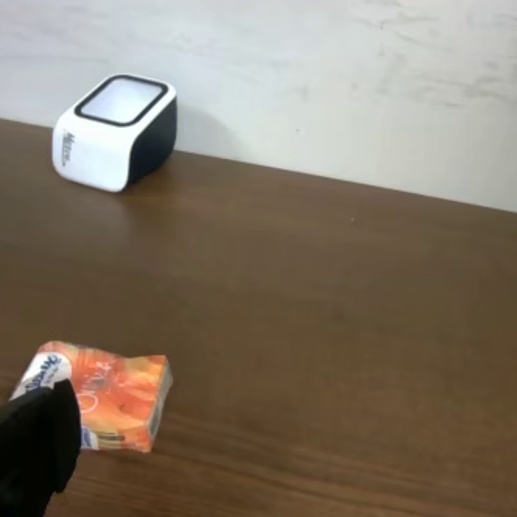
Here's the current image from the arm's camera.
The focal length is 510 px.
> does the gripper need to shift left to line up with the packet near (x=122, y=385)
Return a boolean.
true
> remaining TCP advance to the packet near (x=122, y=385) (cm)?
roughly 14.3 cm
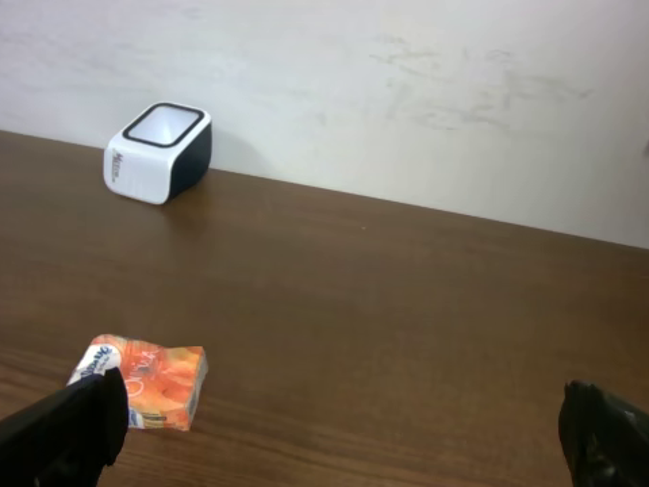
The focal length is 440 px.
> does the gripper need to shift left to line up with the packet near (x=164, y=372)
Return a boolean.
true
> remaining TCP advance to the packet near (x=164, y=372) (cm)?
roughly 14.3 cm
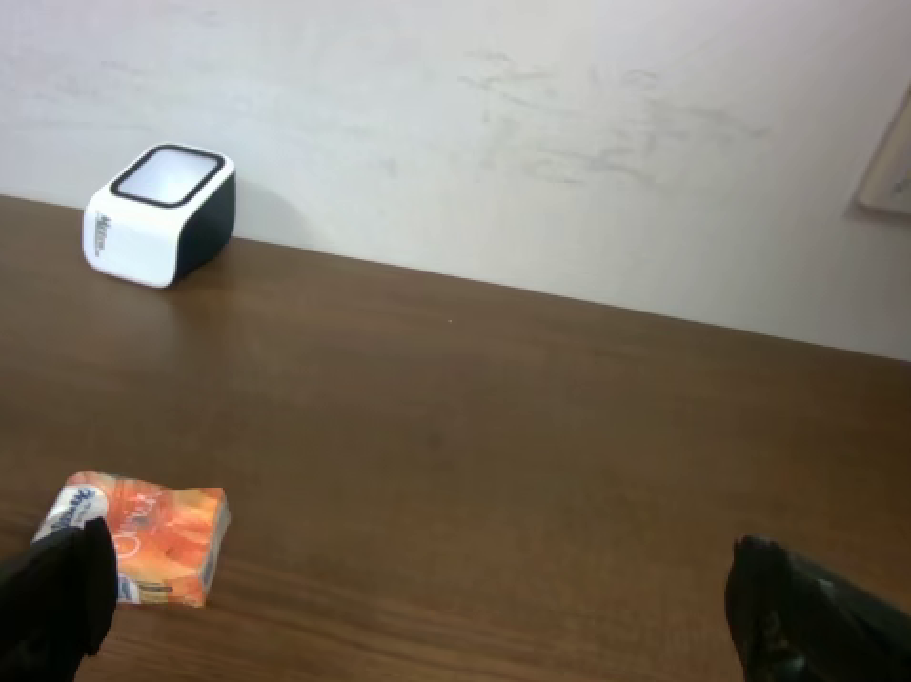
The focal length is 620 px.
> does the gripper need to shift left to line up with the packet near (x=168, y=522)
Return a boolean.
true
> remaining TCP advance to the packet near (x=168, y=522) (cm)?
roughly 14.4 cm
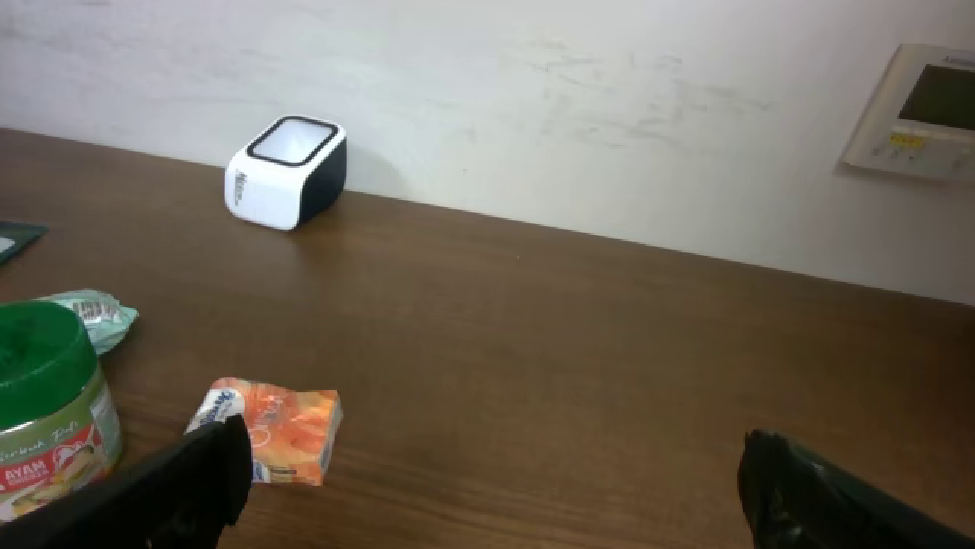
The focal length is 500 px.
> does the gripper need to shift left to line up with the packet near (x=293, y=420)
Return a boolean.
true
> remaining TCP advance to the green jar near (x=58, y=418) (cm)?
roughly 9.6 cm
